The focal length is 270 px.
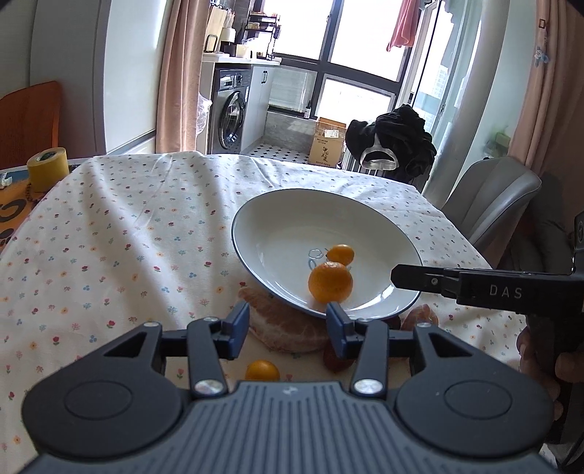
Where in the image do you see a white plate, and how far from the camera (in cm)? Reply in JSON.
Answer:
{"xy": [277, 226], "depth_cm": 31.5}

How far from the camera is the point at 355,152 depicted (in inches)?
47.72

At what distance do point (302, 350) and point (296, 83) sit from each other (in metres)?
2.89

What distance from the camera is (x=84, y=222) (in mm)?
269

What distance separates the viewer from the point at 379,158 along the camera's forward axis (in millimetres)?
1180

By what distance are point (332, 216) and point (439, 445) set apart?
0.32 meters

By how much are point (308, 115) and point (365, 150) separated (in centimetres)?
170.6

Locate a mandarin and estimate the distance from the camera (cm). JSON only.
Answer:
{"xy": [330, 282], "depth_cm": 21.9}

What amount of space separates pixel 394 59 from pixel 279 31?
3.823ft

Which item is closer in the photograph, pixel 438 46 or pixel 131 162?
pixel 131 162

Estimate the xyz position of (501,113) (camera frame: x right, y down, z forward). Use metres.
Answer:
(1.042, -0.637, 0.904)

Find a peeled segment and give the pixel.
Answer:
[419, 317]

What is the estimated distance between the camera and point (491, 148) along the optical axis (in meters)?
1.02

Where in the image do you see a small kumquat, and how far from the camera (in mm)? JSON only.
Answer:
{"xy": [341, 254], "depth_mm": 265}

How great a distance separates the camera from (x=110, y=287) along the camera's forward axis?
0.21m

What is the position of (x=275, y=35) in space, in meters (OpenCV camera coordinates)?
(-0.133, -2.054, 2.106)

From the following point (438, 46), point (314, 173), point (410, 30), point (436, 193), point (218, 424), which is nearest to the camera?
point (218, 424)

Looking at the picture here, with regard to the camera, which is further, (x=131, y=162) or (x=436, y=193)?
(x=436, y=193)

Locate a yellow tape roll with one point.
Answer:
(47, 169)

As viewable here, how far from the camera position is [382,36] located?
1961 millimetres

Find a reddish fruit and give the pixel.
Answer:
(334, 359)

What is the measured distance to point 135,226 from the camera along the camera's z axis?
0.27 meters

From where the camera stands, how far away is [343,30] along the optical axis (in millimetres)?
2026
